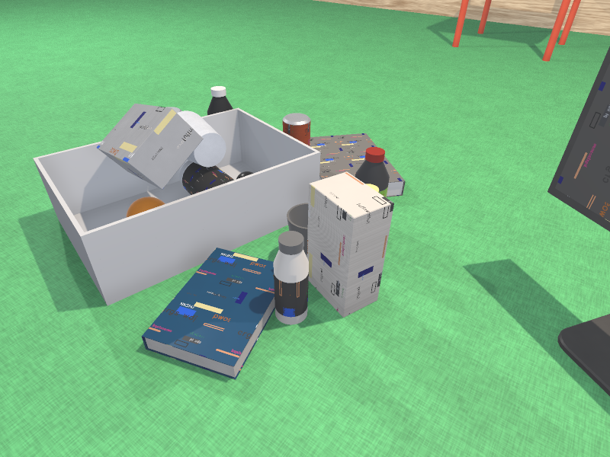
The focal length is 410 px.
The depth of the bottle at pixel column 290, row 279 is 491 mm.
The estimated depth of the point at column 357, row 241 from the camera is 479 mm.
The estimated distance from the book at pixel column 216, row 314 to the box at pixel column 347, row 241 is 191 mm.
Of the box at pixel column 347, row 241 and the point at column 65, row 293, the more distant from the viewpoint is the point at column 65, row 293.
